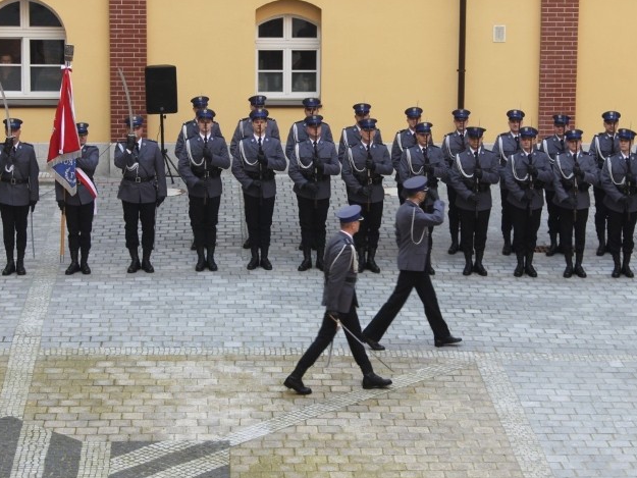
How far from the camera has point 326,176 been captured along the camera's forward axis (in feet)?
53.9

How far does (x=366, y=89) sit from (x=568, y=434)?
11.1 meters

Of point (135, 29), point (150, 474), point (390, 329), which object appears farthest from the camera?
point (135, 29)

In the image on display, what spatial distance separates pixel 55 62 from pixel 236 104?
290 centimetres

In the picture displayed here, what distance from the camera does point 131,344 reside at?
13.4m

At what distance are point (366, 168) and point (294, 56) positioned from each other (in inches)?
242

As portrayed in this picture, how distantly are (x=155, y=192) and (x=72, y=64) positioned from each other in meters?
6.19

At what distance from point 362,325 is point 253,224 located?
9.28 feet

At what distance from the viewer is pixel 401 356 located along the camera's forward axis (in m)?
13.2

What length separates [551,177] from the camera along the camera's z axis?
53.5 feet

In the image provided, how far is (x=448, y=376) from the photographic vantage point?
12691mm

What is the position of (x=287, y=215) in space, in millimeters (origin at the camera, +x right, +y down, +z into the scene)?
(-410, -315, 18758)

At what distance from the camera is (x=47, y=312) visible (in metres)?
14.4

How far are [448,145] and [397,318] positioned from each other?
3.56m

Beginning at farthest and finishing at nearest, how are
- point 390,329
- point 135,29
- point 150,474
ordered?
point 135,29, point 390,329, point 150,474

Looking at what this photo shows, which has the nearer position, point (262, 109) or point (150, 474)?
point (150, 474)

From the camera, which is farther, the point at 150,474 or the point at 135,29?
the point at 135,29

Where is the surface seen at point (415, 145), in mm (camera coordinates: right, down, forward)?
(1164, -1127, 16761)

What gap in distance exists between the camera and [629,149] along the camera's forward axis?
16.3 metres

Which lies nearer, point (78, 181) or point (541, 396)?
point (541, 396)

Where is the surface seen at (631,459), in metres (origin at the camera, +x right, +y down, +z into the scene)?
(2.44, 1.72, 10.89)

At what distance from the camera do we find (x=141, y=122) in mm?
15895

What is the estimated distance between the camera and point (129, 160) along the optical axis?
15983 mm
